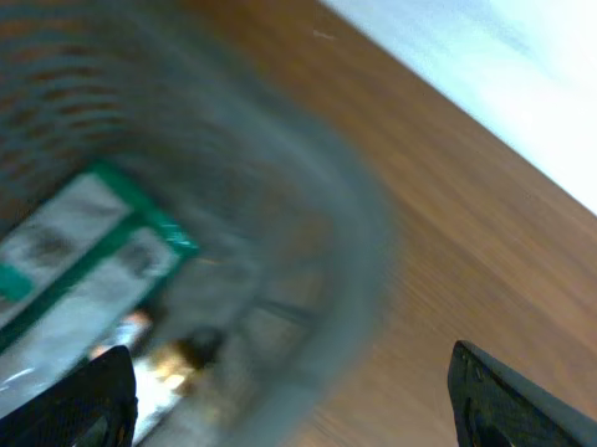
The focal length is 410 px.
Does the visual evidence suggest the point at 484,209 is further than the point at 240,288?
Yes

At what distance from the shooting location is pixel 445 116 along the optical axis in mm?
523

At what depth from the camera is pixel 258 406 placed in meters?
0.425

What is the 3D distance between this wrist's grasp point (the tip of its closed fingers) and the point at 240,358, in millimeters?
346

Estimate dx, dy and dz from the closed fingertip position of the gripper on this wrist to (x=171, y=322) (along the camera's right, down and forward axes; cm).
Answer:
(-12.6, 6.5, 30.6)

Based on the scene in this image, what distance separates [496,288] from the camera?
48.4 centimetres

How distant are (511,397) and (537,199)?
52.0 cm

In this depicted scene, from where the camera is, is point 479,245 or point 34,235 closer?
point 34,235

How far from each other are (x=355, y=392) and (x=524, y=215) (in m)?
0.303

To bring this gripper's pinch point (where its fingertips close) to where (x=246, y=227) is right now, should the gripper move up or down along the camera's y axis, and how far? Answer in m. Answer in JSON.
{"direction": "up", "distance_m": 0.029}

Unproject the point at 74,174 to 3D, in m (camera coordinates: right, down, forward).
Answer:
(-0.229, -0.050, 0.407)

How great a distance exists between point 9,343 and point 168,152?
0.779 ft

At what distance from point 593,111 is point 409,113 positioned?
7.63 inches

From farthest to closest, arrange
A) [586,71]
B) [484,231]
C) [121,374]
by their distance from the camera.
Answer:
[484,231]
[586,71]
[121,374]

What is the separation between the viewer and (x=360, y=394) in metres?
0.442

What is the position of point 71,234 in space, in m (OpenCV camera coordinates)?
(-0.226, 0.010, 0.398)

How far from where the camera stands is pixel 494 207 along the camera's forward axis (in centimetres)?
50.5

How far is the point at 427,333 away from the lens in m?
0.464

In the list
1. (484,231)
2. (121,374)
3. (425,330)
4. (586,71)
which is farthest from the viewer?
(484,231)

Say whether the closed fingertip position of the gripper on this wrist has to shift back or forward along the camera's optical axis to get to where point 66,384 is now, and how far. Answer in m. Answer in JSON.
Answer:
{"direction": "back", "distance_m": 0.023}

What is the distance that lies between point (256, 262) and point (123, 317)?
0.467 feet

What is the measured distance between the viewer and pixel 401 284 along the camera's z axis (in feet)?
1.548

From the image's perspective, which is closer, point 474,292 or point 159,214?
point 159,214

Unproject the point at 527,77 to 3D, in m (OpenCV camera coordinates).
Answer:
(0.244, -0.155, 0.428)

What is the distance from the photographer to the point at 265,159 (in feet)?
1.555

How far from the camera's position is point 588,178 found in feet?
1.593

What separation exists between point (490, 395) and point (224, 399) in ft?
1.253
